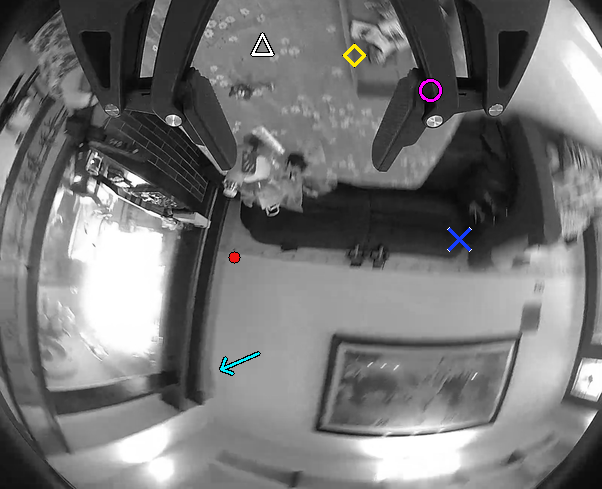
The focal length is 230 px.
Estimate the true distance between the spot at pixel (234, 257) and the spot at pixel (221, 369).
about 1.14 m
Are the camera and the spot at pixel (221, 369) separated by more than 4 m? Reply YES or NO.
NO
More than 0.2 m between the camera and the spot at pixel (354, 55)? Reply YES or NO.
YES
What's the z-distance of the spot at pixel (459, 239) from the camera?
about 1.52 m
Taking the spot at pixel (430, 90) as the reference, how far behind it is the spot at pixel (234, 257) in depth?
about 2.07 m
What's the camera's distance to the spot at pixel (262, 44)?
about 0.39 m
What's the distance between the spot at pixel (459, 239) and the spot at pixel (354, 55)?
about 1.65 m
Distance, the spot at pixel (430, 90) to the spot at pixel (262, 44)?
about 0.50 m
